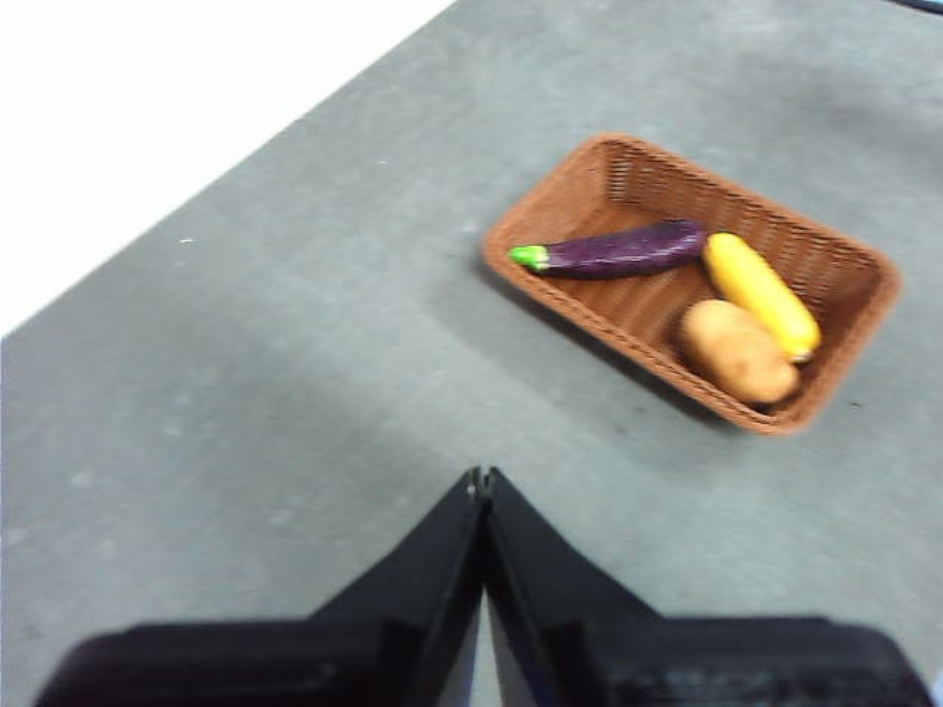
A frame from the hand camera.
To be horizontally centred in the photo, the potato would need to move left.
The potato at <728, 345> is offset from the purple eggplant at <669, 243>, in the camera's directions, by 2 centimeters to the right, 9 centimeters down and 8 centimeters back.
Toward the yellow corn cob at <744, 279>, the potato at <728, 345> needs a camera-frame move of 3 centimeters to the right, 6 centimeters up and 5 centimeters forward.
